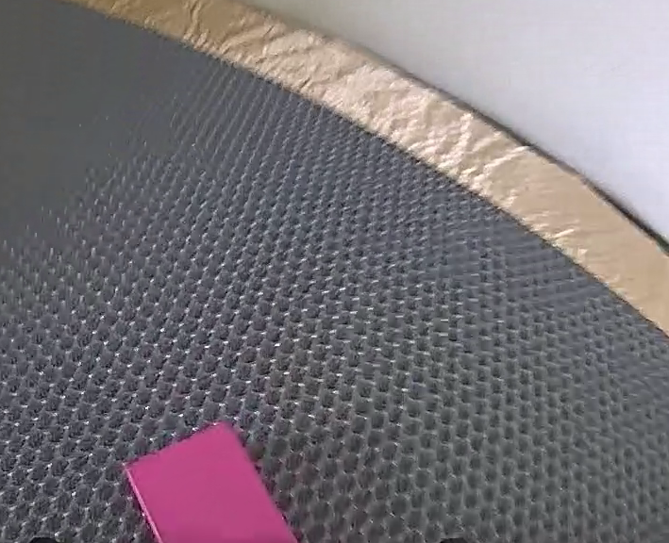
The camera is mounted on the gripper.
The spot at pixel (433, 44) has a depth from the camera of 314 millimeters.
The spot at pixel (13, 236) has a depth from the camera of 194 millimeters.
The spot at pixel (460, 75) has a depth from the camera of 314 millimeters.
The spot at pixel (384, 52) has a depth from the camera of 335 millimeters.
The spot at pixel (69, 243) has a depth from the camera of 197 millimeters.
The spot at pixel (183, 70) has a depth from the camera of 285 millimeters.
